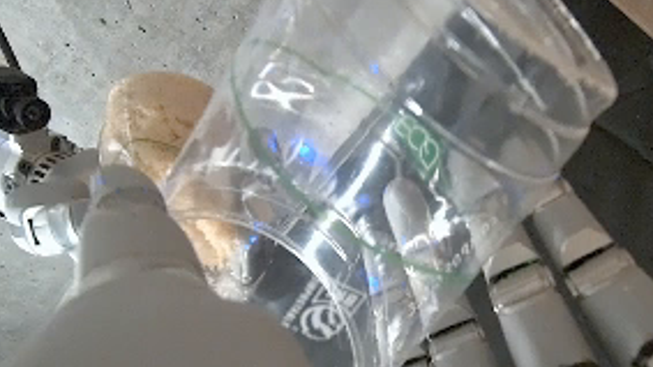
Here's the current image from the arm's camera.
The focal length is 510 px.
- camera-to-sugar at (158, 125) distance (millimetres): 250
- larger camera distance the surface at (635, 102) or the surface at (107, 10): surface at (107, 10)
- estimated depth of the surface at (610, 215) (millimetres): 579
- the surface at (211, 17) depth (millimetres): 1000
